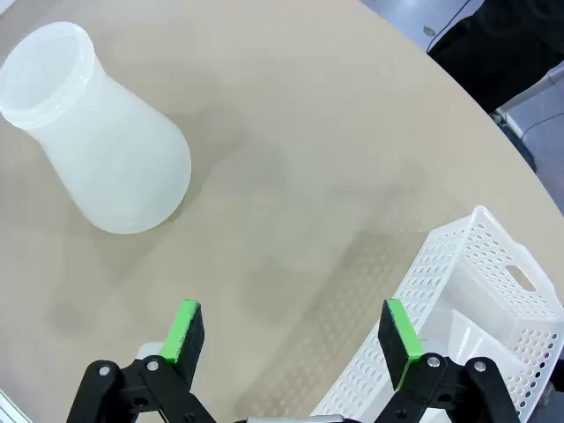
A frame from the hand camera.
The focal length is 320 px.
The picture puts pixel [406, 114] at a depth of 30.5 centimeters.
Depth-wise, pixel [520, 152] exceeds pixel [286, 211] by 64.3 centimeters.
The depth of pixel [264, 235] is 26.2 centimeters.
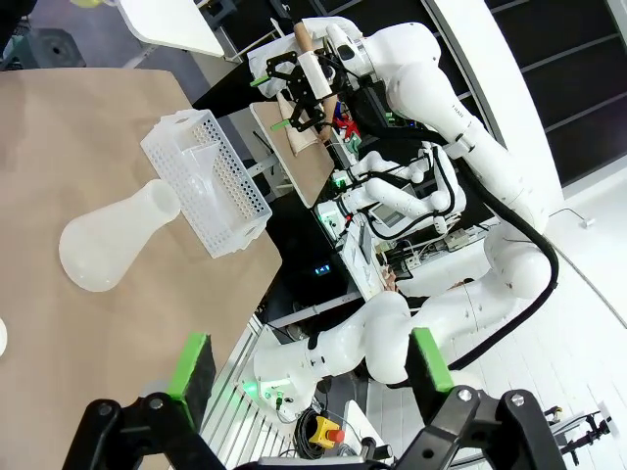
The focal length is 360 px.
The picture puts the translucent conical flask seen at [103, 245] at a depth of 35.4 centimeters.
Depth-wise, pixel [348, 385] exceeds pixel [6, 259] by 271.9 centimeters.
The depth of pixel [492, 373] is 248.7 centimeters.
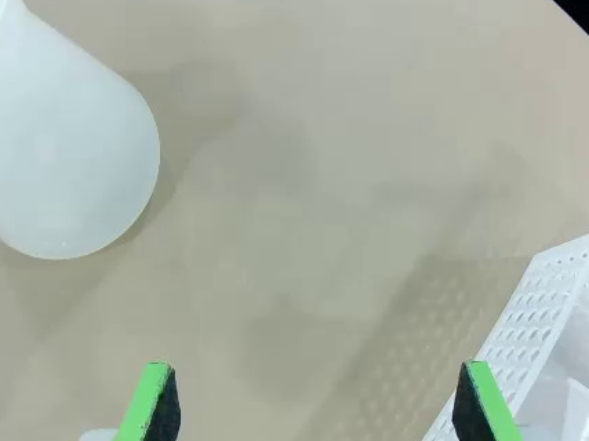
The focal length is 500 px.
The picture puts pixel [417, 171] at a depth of 28.3 centimeters.
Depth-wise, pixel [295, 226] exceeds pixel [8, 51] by 15.3 centimeters.
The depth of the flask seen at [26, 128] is 14.3 centimeters.
